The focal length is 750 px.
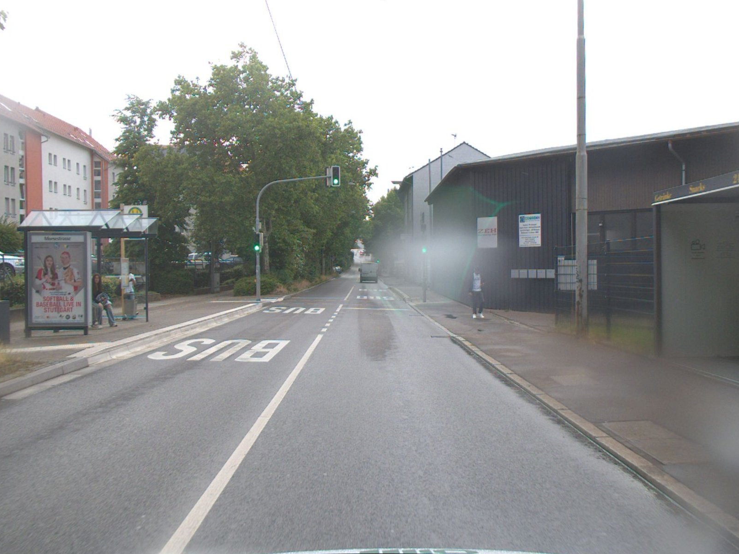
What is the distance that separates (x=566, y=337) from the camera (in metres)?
15.8

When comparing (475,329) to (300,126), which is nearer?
(475,329)

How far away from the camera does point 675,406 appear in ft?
26.8

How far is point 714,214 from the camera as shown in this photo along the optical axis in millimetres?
11745

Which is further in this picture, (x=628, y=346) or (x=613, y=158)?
(x=613, y=158)

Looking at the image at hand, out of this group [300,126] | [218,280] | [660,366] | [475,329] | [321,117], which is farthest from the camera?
[218,280]

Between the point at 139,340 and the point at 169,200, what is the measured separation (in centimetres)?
3352

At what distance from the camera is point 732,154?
938 inches

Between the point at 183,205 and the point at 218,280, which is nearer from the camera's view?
the point at 183,205

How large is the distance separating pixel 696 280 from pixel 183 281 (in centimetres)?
4089

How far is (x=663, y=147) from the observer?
1004 inches

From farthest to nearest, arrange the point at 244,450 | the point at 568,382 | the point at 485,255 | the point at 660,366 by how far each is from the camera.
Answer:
the point at 485,255, the point at 660,366, the point at 568,382, the point at 244,450

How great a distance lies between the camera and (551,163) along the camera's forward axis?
28.4 m

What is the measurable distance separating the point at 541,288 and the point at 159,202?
95.1 feet

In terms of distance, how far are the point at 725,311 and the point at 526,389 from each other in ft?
13.3

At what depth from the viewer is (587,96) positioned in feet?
51.1

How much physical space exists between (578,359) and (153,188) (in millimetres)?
38070

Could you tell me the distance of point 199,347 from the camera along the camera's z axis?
14.9 m

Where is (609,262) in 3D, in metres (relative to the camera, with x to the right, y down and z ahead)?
(4.65, -0.27, 14.35)

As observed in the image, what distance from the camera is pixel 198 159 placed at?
41.7 m

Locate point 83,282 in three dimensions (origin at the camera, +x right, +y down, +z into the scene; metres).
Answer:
(-6.36, 0.13, 16.68)

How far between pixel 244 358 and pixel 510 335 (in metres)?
7.06

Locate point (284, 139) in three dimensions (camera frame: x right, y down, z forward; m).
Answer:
(-4.73, -7.31, 41.64)
